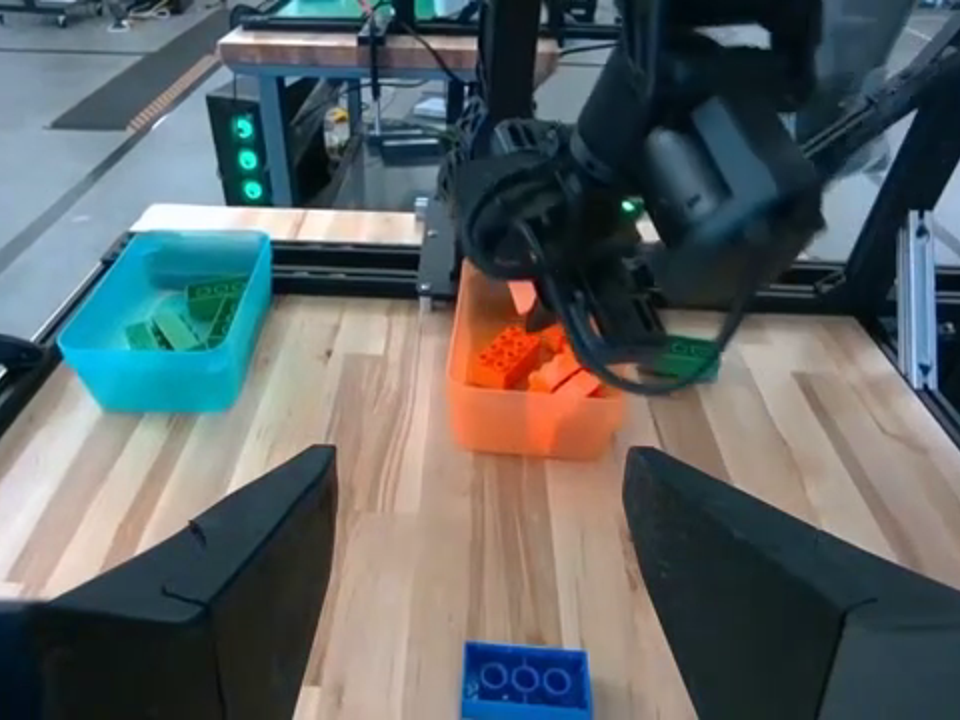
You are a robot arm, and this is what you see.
How far do the fingertips need to slide left or right to match up with the orange block at (507, 359)?
A) right: 4.6 centimetres
B) left: 4.6 centimetres
Answer:
A
Tell me the horizontal and vertical moves to align the end effector with the blue brick.
A) left: 3.6 centimetres, then up: 20.9 centimetres
B) right: 3.6 centimetres, then up: 20.9 centimetres
C) left: 3.6 centimetres, then down: 20.9 centimetres
D) right: 3.6 centimetres, then down: 20.9 centimetres
Answer:
D
How far is the blue brick from me, looking through this camera?
A) 23.0 centimetres
B) 32.9 centimetres
C) 16.0 centimetres
D) 47.1 centimetres
Answer:
B
How much lateral travel brings the tool tip in line with the square orange plastic bin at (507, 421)?
A) left: 3.9 centimetres
B) right: 3.9 centimetres
Answer:
B
fingertips to the square orange plastic bin, forward component along the gripper's axis only?
A) 31.4 centimetres
B) 8.5 centimetres
C) 60.3 centimetres
D) 16.3 centimetres
Answer:
A
How far does the TCP still need to travel forward to reach the level of the orange block at (507, 359)?
A) 39.2 centimetres
B) 63.6 centimetres
Answer:
A
